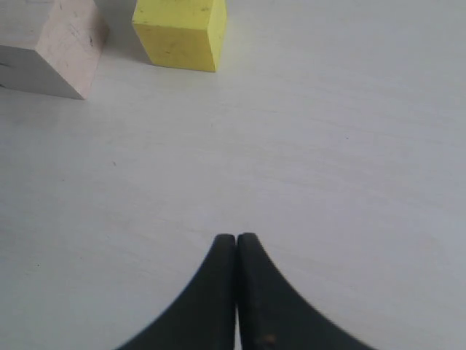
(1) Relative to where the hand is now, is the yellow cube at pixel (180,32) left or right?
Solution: left
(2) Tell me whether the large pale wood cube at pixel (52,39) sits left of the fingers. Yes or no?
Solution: yes
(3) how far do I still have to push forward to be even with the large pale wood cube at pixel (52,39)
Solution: 18.5 cm
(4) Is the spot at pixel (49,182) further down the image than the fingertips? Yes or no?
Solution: no
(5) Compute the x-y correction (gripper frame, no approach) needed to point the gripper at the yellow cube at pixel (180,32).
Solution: 3.9 cm to the left; 6.9 cm up
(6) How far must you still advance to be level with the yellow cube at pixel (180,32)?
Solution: 19.6 cm
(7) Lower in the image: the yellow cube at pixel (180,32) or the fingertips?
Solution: the fingertips
